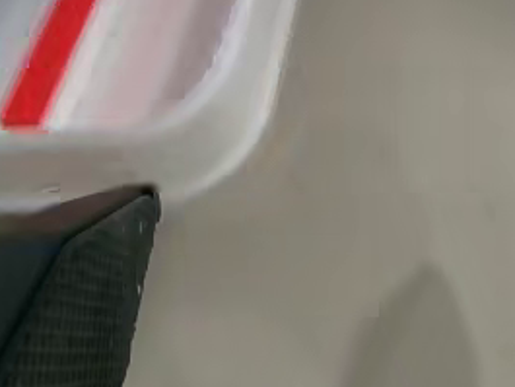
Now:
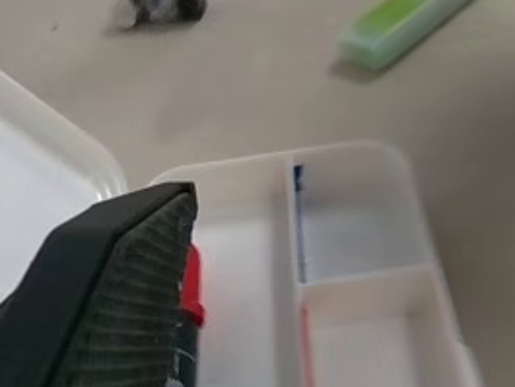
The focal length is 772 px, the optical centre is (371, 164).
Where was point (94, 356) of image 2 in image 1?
on the gripper
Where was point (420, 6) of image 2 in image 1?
out of view
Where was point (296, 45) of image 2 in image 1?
out of view
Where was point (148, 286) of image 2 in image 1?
on the gripper
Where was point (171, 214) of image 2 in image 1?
on the gripper
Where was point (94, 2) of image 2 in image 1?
out of view
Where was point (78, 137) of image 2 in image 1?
out of view
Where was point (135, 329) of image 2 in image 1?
on the gripper
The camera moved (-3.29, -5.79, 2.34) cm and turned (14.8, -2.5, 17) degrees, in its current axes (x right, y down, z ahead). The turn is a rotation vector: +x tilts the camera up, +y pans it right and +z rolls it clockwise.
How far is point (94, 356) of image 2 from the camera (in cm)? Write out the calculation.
In image 1: it moves with the camera, so can't triangulate
Depth ≈ 6.8 cm
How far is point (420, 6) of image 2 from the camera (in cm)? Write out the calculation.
In image 1: out of view, so can't triangulate
Depth ≈ 33.3 cm
